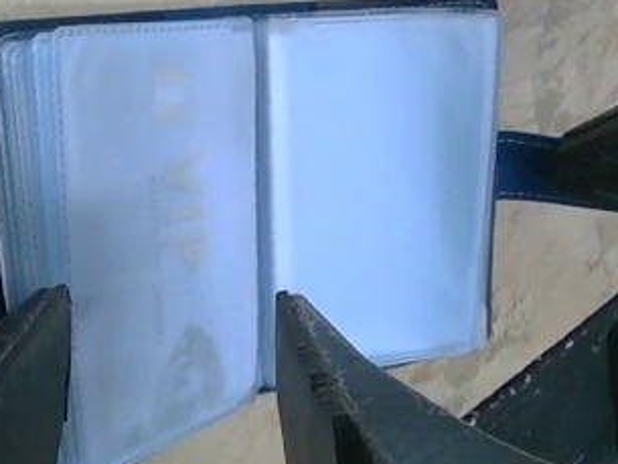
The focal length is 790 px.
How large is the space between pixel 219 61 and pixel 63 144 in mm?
44

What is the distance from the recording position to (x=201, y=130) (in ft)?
0.569

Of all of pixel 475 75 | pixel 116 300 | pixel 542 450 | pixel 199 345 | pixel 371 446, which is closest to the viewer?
pixel 371 446

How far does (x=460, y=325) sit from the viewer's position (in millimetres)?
229

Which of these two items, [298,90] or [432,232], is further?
[432,232]

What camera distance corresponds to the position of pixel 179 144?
0.170m

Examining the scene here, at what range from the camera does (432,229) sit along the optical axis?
22.1 centimetres

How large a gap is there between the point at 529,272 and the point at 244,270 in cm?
19.0

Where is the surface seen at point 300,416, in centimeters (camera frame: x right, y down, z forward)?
(-0.1, 2.4, 10.6)

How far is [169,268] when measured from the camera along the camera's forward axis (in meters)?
0.174

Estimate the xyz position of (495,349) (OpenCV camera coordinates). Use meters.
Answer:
(0.074, 0.047, 0.334)

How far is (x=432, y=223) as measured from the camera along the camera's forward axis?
8.69 inches

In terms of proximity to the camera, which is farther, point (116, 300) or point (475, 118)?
point (475, 118)

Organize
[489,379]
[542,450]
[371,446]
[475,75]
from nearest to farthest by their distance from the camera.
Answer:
[371,446], [475,75], [489,379], [542,450]

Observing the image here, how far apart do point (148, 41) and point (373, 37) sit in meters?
0.067

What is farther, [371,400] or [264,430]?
[264,430]

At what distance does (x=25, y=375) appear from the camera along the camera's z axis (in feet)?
0.342

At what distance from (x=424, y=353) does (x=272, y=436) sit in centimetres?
4.9

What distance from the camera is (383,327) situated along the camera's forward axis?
220mm

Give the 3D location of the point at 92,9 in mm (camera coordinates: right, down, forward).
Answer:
(-46, -47, 160)

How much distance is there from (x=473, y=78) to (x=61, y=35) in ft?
0.385

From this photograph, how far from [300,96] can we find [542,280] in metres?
0.203

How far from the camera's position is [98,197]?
0.156m
